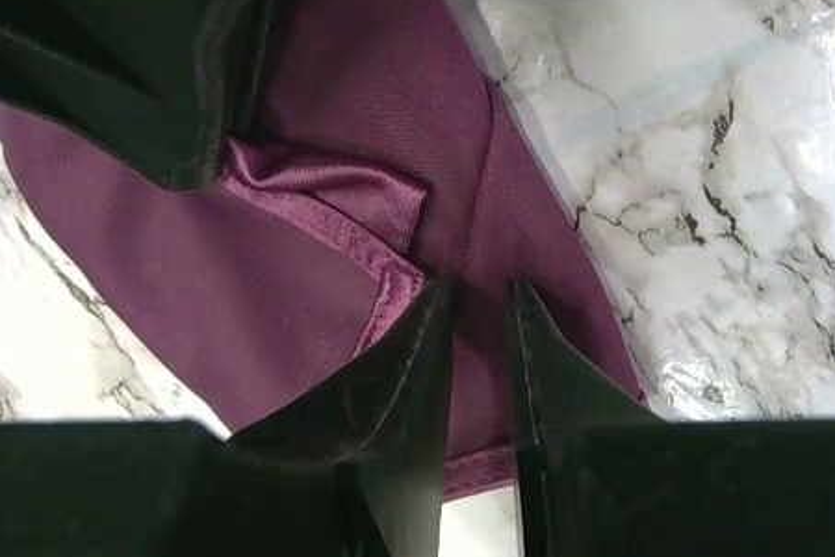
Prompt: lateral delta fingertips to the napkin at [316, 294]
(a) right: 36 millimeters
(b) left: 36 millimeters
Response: b

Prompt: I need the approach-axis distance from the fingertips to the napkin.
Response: 7 millimeters.

